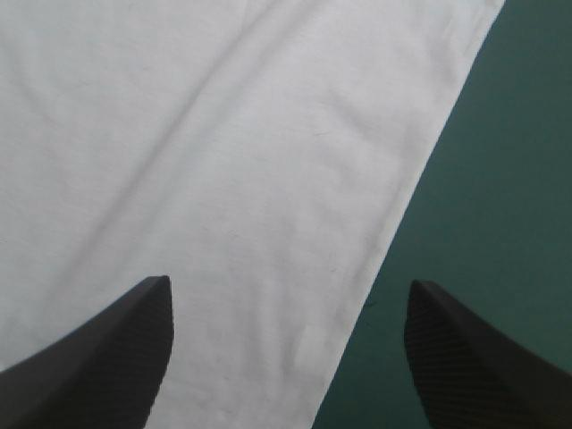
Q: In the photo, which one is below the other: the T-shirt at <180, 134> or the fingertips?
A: In the photo, the fingertips are below the T-shirt at <180, 134>.
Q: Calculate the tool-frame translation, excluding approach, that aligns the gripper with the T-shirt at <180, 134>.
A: Move the gripper 57mm to the left and 20mm up.
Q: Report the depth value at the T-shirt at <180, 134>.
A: Roughly 231mm from the viewpoint.
